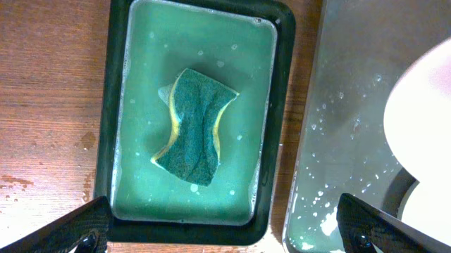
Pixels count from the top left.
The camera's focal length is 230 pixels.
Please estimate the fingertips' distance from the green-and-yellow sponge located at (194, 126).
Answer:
I estimate 16.9 cm.
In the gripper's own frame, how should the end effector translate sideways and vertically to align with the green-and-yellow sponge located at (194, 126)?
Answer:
The gripper should go 3.6 cm left and 4.0 cm down.
